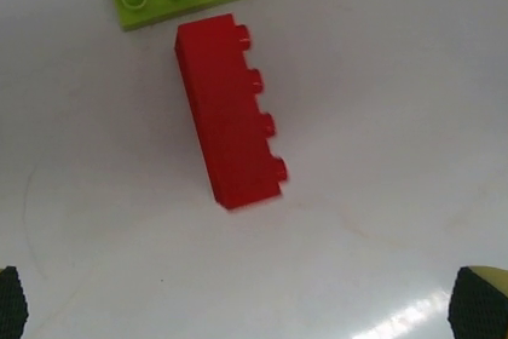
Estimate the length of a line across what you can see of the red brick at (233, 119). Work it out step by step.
Physical span ≈ 6.2 cm
Opposite edges: (206, 19), (256, 202)
Span in pixels = √((256 - 206)² + (202 - 19)²) = 190 px
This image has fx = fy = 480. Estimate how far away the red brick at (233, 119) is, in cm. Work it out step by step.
Distance = focal length × physical span / span in pixels = 480 × 6.2 / 190 = 15.7 cm
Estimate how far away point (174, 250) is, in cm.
18.0
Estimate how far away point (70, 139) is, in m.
0.178
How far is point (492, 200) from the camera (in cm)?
19.9
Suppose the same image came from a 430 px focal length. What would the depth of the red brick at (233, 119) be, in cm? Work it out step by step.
Distance = focal length × physical span / span in pixels = 430 × 6.2 / 190 = 14.0 cm
